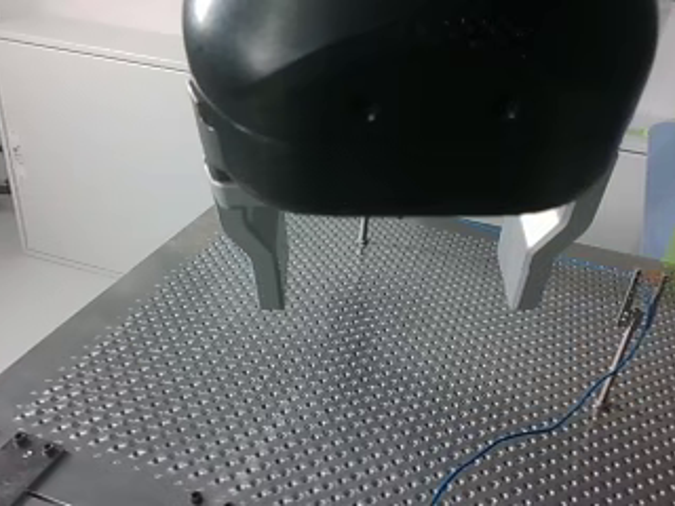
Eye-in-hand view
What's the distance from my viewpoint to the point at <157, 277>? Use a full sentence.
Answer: From the viewpoint of this photo, the point at <157, 277> is 32.6 inches away.
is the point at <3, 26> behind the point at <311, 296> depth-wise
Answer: Yes
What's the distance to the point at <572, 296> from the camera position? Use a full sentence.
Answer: In this image, the depth of the point at <572, 296> is roughly 34.7 inches.
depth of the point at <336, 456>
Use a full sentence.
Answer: In camera coordinates, the point at <336, 456> has a depth of 23.1 inches.
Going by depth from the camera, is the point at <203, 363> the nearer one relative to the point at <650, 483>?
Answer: No
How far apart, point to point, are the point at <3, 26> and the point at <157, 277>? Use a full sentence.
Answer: Taking depth into account, the point at <3, 26> and the point at <157, 277> are 53.3 inches apart.
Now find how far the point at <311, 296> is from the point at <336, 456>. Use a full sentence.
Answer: The segment joining the point at <336, 456> and the point at <311, 296> has a length of 10.7 inches.
